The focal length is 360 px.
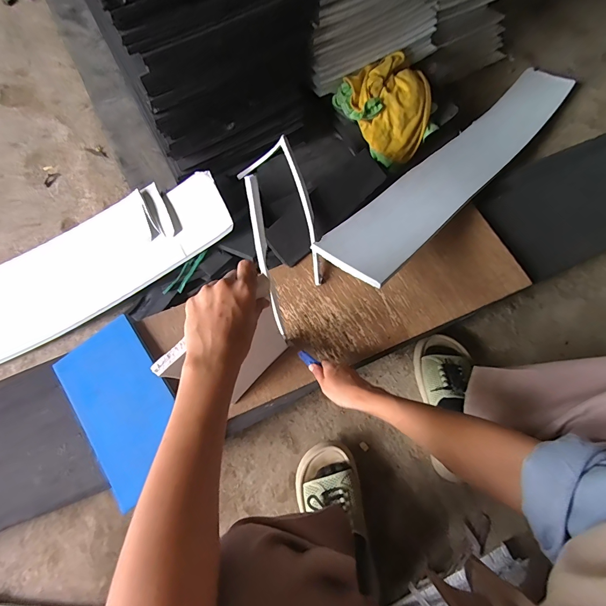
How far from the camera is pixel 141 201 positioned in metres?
0.706

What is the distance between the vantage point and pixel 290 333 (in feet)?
2.087

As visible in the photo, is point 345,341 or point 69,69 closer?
point 345,341

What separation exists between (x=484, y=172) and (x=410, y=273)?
0.959 feet

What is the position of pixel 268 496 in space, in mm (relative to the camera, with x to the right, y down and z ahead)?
(-57, 326, 608)

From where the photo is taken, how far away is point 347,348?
62.2 cm

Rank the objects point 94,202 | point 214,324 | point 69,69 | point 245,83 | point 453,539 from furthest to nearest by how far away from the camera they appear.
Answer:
point 69,69 > point 94,202 > point 245,83 > point 453,539 > point 214,324

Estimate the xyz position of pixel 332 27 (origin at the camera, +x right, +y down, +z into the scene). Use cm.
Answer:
(5.3, -50.3, 65.9)

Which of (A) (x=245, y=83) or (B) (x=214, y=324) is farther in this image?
(A) (x=245, y=83)

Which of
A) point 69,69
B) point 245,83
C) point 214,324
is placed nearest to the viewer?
point 214,324

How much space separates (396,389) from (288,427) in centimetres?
21.0

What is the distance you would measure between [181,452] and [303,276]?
456mm

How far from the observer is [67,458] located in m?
0.592

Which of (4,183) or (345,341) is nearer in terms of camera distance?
(345,341)

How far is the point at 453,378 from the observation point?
59.7 cm

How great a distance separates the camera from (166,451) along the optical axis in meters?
0.251

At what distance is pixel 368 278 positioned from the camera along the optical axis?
0.557 meters

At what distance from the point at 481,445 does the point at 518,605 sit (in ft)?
0.419

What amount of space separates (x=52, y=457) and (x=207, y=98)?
2.150 feet

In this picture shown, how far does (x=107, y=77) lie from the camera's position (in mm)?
1025

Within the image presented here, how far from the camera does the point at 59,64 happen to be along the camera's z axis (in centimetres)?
103.8

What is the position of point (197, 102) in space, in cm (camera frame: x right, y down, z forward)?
(-18.2, -34.7, 62.6)

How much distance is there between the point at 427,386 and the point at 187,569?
49.2cm
